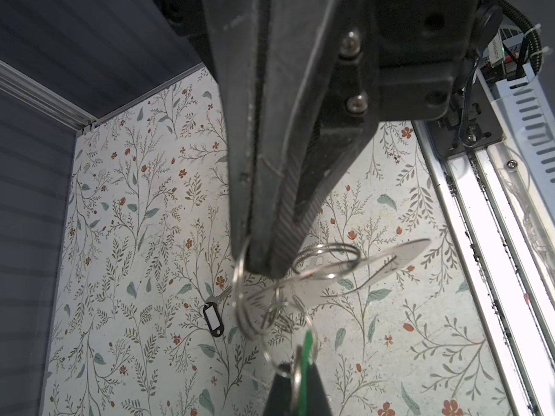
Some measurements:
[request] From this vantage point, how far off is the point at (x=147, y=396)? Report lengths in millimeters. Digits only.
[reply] 413
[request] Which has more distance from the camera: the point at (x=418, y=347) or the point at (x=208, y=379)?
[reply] point at (x=208, y=379)
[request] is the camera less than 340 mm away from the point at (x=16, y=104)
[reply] No.
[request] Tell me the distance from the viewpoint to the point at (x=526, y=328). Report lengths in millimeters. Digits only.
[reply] 249
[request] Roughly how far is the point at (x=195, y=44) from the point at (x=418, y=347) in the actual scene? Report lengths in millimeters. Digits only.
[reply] 322
